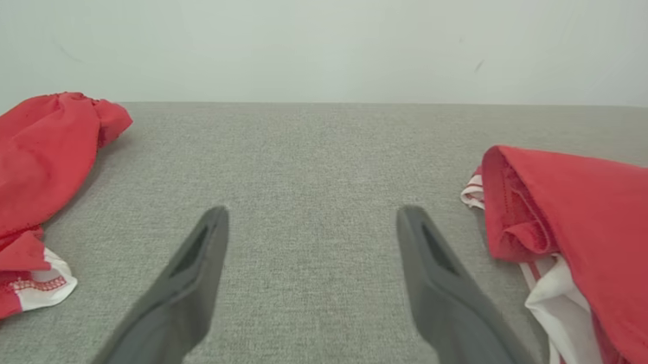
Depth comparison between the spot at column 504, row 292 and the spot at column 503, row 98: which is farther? That's the spot at column 503, row 98.
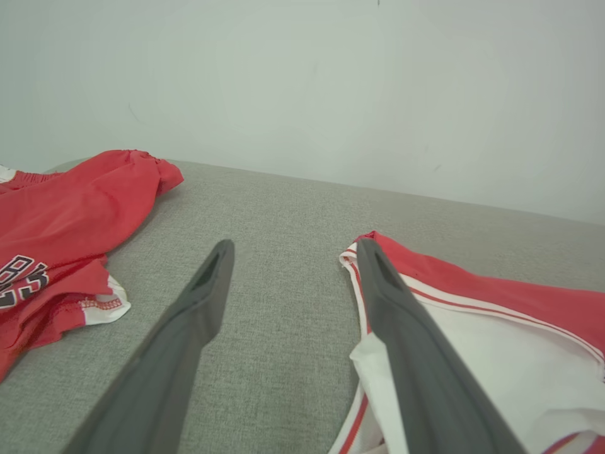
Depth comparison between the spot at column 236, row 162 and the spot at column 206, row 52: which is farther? That's the spot at column 236, row 162.
